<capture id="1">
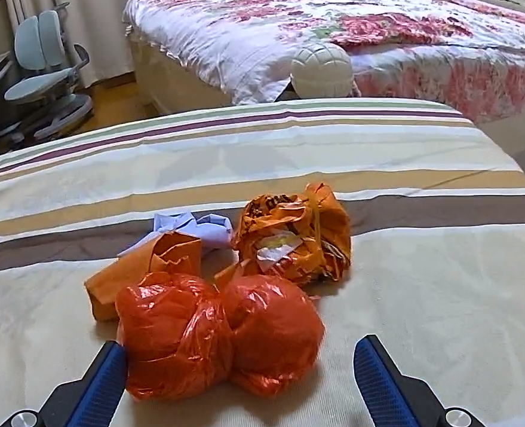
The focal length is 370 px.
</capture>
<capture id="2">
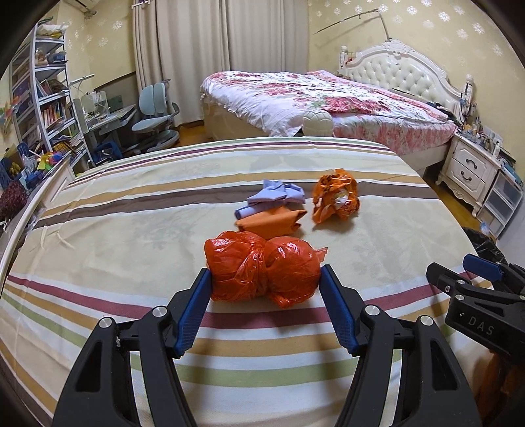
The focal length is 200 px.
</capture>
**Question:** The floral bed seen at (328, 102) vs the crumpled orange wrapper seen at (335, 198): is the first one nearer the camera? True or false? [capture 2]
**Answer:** False

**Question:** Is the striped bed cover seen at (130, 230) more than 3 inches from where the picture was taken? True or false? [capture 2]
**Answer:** True

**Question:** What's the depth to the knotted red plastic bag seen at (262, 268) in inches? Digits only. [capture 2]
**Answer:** 4.5

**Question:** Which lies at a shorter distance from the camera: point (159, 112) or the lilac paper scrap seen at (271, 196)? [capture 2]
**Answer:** lilac paper scrap seen at (271, 196)

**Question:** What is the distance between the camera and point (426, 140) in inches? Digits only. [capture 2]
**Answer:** 33.8

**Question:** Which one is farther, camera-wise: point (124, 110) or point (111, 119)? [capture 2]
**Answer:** point (124, 110)

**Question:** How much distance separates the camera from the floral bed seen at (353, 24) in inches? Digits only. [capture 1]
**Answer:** 24.5

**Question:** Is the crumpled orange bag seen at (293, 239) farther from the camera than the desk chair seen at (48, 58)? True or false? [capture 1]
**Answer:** False

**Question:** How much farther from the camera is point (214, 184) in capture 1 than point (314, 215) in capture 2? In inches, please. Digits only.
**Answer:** 2.2

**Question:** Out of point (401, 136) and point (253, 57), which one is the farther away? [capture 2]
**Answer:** point (253, 57)

